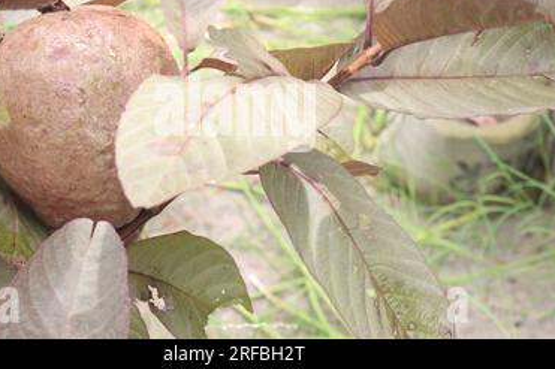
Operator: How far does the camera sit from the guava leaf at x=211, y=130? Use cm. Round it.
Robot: 49
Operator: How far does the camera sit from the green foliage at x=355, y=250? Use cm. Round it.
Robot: 54
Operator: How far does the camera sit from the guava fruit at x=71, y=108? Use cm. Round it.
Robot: 55
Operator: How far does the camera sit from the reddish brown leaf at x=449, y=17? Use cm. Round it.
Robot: 53
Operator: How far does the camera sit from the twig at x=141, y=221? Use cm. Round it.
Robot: 58
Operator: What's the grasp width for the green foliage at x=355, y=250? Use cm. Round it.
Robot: 4
